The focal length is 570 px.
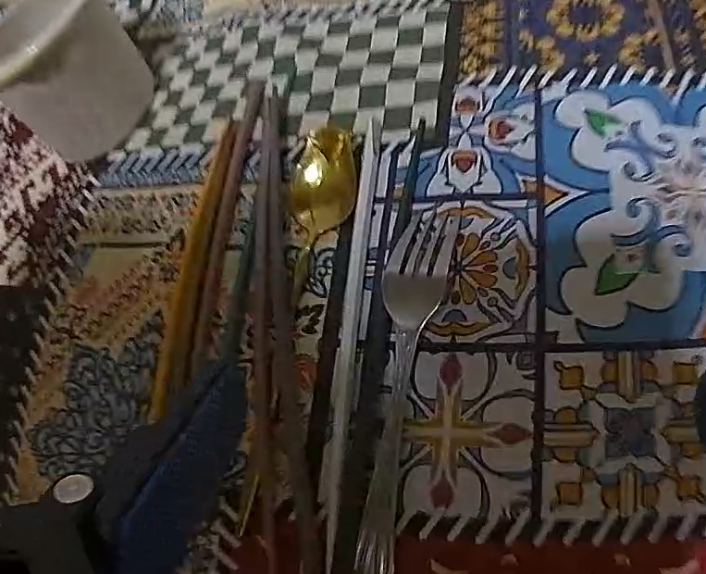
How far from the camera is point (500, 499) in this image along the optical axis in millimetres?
190

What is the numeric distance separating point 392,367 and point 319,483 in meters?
0.06

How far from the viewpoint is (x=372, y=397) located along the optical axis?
0.22 m

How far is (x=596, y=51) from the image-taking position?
0.827 ft

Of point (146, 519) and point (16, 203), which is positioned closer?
point (146, 519)

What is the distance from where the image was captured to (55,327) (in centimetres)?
28.5

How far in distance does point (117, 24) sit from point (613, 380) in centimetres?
32.1

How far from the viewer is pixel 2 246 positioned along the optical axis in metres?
0.33

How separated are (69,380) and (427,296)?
7.41 inches

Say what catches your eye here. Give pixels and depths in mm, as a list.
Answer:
- white cup [63,66]: 265 mm
- silver fork [414,288]: 232 mm
- patchwork-print cloth [678,195]: 208 mm
- gold spoon [322,177]: 250 mm

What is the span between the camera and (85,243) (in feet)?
0.99

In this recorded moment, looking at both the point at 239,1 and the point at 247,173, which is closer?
the point at 247,173

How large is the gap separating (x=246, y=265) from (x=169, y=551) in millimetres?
186

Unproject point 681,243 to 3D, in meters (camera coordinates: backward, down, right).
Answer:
(-0.201, -0.015, 0.130)

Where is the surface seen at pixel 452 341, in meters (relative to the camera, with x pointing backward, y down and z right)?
(-0.218, 0.021, 0.038)

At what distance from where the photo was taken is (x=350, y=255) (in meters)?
0.25

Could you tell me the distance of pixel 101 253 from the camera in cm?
29.4
